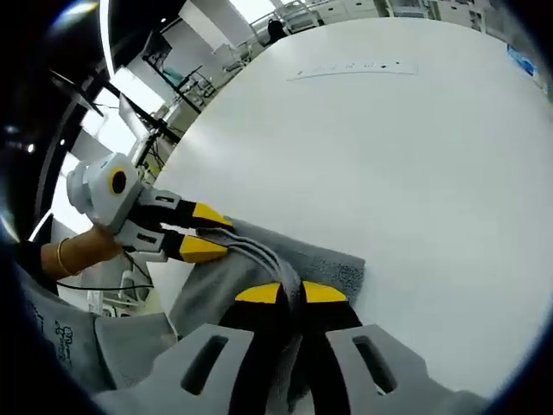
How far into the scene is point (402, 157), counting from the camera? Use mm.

Approximately 162 mm.

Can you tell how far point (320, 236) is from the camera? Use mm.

Approximately 175 mm.

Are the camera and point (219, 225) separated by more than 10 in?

No.

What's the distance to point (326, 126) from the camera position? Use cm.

Approximately 23.7 cm.

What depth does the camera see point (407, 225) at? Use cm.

Approximately 13.5 cm.

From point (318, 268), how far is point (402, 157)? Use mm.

Approximately 141 mm.

